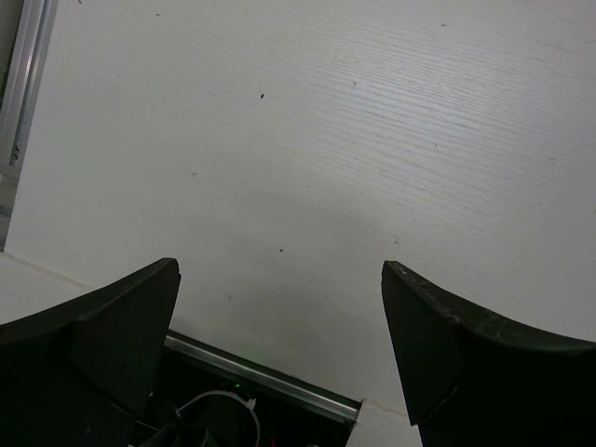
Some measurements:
Operator: camera to point x=548, y=290 distance pls
Use a full sentence.
Robot: Point x=548, y=290 sits 0.267 m from the camera.
Operator: camera to point x=577, y=199 distance pls
Use a full sentence.
Robot: Point x=577, y=199 sits 0.258 m from the camera.
Operator: camera to point x=258, y=299 distance pls
Use a full sentence.
Robot: Point x=258, y=299 sits 0.302 m from the camera.
Operator: camera to point x=208, y=309 distance pls
Use a full sentence.
Robot: Point x=208, y=309 sits 0.309 m from the camera.
Operator: camera to point x=200, y=242 distance pls
Use a full sentence.
Robot: Point x=200, y=242 sits 0.304 m from the camera.
Operator: camera to point x=375, y=275 distance pls
Use a full sentence.
Robot: Point x=375, y=275 sits 0.285 m from the camera.
